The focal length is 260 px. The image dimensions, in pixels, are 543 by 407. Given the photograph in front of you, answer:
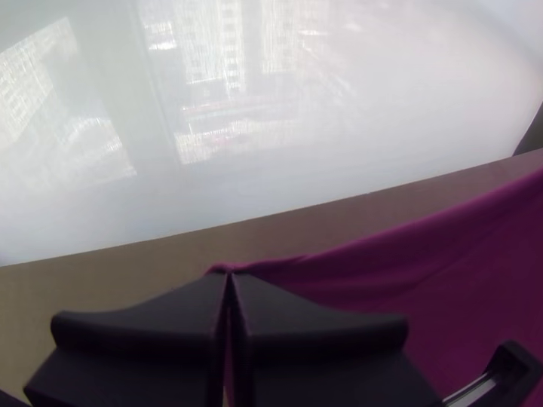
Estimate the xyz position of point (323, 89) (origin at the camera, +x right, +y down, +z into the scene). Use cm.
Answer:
(7.6, -15.7, 33.3)

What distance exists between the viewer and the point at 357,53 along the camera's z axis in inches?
12.32

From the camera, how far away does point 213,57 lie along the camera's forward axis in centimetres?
26.8

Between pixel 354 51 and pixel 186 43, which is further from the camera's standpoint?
pixel 354 51

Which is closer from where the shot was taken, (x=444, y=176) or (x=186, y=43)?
(x=444, y=176)

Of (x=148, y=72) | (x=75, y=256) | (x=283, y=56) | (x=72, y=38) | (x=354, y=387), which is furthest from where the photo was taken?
(x=283, y=56)

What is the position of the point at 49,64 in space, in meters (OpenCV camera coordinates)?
(-0.245, -0.167, 0.184)

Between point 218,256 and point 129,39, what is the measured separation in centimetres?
25.1

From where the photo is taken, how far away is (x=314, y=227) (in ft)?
0.550

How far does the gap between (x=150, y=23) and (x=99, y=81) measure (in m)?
0.095

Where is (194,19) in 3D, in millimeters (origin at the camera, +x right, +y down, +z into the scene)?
(-75, -203, 224)

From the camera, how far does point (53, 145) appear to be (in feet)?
0.854

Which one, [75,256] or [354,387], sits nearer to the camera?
[354,387]

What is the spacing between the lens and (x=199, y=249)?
15.5 cm

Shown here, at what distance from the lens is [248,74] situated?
0.293 m

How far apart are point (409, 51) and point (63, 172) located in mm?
571

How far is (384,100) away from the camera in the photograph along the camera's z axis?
35.0 cm

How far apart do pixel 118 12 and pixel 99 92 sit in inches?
4.16

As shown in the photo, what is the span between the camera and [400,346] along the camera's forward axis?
0.043 meters

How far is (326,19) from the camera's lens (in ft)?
0.872

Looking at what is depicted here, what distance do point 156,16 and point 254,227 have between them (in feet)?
0.800

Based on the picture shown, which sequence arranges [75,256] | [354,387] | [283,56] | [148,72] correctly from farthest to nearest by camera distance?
[283,56]
[148,72]
[75,256]
[354,387]

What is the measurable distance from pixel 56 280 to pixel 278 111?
0.301 m
